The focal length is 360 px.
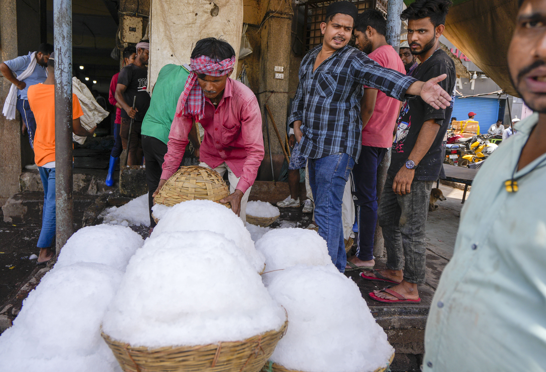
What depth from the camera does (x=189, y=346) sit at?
105 cm

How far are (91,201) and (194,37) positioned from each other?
8.46 ft

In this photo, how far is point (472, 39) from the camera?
5262mm

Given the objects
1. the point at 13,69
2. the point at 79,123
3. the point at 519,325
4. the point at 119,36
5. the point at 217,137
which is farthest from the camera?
the point at 119,36

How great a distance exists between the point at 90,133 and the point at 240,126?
1.96 metres

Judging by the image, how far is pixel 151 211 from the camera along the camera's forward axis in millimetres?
3245

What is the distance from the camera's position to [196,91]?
263 cm

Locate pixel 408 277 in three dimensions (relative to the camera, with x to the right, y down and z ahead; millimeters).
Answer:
(950, 640, 2525)

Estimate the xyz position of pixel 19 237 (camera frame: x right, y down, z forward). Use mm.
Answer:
(-3125, 635, 4484)

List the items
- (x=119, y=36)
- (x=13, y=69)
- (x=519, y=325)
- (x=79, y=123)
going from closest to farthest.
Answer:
(x=519, y=325) → (x=79, y=123) → (x=13, y=69) → (x=119, y=36)

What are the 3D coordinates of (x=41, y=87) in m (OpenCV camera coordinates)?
(-2.15, -0.92, 3.38)

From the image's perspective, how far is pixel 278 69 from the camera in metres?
5.78

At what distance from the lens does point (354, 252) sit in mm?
3477

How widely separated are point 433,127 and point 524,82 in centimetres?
155

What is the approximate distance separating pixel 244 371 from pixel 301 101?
212 centimetres

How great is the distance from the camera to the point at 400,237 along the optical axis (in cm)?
279

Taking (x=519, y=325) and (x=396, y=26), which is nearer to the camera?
(x=519, y=325)

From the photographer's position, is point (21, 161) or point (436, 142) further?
point (21, 161)

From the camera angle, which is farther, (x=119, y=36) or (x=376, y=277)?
(x=119, y=36)

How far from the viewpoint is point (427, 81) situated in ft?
6.16

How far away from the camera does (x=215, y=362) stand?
1.09 metres

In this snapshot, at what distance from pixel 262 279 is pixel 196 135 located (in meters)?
2.23

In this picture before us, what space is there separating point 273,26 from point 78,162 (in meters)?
4.63
